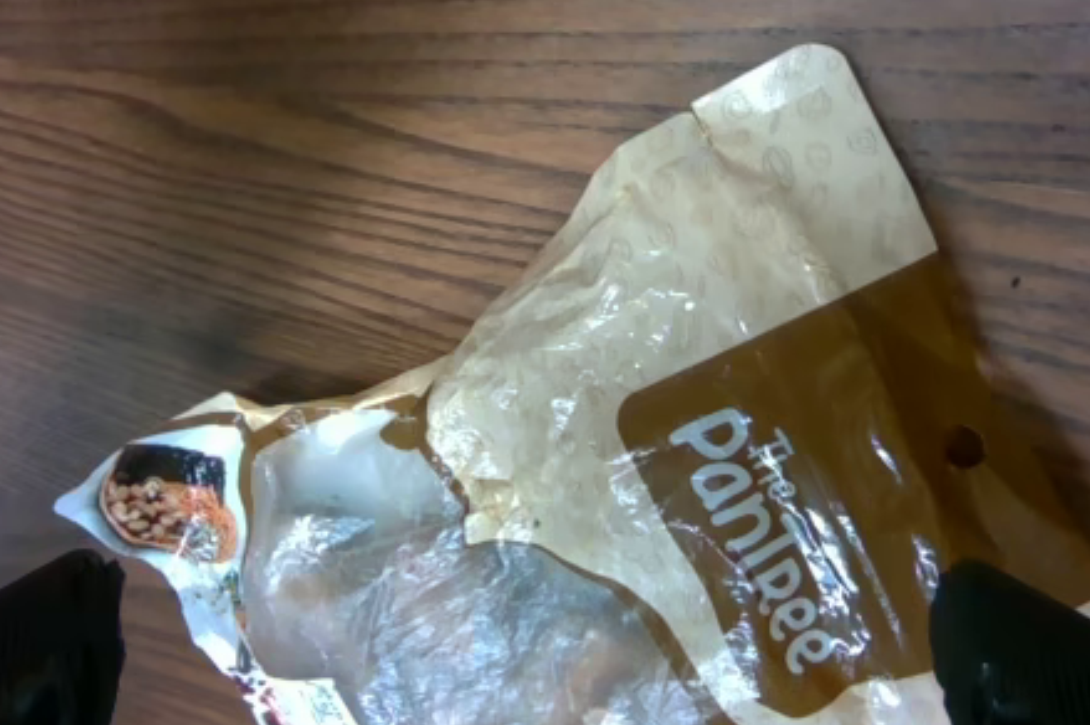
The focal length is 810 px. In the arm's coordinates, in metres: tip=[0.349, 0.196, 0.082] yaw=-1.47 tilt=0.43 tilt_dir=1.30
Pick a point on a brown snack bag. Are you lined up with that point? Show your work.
Brown snack bag: at (607, 542)
Where the gripper would land: (672, 416)
Gap right in the image ≈ -0.011 m
Gap up in the image ≈ -0.029 m
Image right, in the arm's axes = (cos(yaw), sin(yaw)) = (cos(-1.47), sin(-1.47)) = (0.101, -0.995)
Image up, in the arm's axes = (-sin(yaw), cos(yaw)) = (0.995, 0.101)
Move = gap right × image right + gap up × image up = -0.011 × (0.101, -0.995) + (-0.029) × (0.995, 0.101) = (-0.030, 0.008) m
Target = tip + move = (0.349, 0.196) + (-0.030, 0.008) = (0.319, 0.204) m
Length of the move = √((-0.030)² + 0.008²) = 0.031 m
Lined up (within 0.02 m)? 0.031 ≥ 0.02, so no
